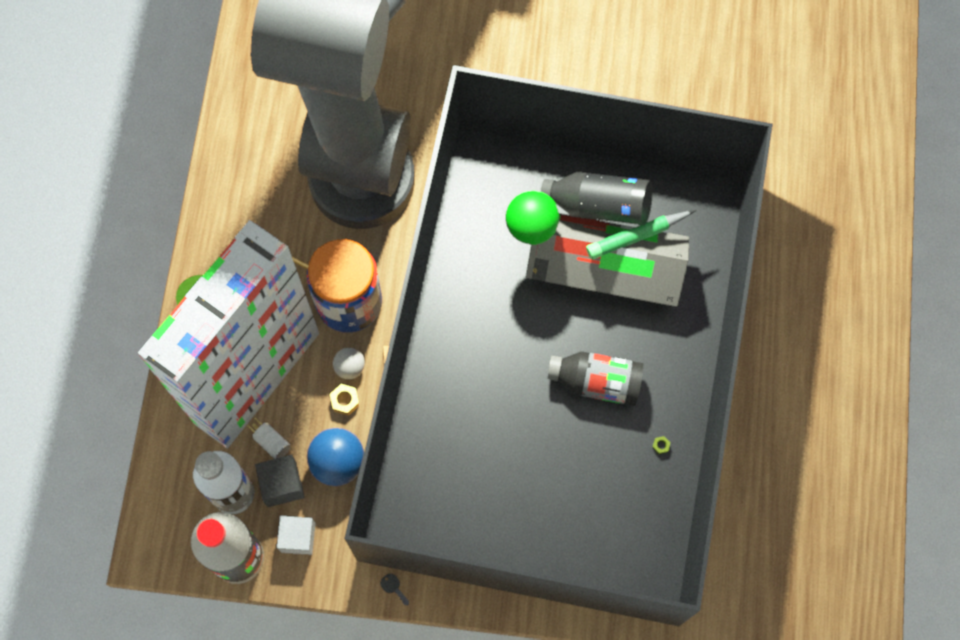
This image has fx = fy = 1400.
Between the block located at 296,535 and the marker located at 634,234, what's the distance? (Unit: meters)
0.55

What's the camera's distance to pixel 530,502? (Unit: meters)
1.74

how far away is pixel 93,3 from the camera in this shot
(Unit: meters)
2.83

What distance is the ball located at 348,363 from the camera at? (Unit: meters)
1.76

